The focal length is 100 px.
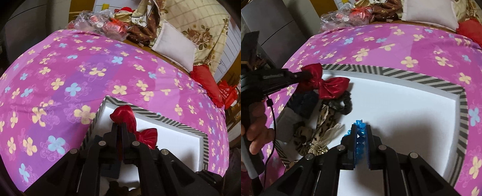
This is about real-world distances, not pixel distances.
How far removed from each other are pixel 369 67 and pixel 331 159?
0.155m

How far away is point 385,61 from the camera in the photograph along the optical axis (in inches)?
8.72

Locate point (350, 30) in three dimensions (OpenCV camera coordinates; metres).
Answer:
(-0.056, -0.378, 0.474)

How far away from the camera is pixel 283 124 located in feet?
0.514

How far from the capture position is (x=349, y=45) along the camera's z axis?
340 mm

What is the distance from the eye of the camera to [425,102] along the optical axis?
14.0cm

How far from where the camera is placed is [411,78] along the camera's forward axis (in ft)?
0.483

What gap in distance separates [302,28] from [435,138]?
1864 mm

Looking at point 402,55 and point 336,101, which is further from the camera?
point 402,55

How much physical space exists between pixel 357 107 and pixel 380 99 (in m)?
0.042

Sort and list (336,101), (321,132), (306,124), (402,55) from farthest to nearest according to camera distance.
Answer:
(402,55) > (306,124) > (336,101) > (321,132)

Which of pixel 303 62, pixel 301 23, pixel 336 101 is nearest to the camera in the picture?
pixel 336 101

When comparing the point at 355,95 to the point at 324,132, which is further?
the point at 355,95

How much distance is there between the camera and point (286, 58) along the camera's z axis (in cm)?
91.4

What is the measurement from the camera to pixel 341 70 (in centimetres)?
22.0

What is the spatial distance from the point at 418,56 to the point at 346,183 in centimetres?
29.2

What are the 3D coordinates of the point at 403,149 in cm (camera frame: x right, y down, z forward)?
(5.7, 6.8, 11.5)

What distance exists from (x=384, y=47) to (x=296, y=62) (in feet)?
1.545

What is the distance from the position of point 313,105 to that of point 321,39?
1.674ft

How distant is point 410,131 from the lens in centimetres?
12.6

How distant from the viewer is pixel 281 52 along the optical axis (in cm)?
83.0

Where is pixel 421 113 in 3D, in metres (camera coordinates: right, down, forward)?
(0.090, 0.023, 0.134)

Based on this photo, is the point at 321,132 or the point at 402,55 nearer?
the point at 321,132
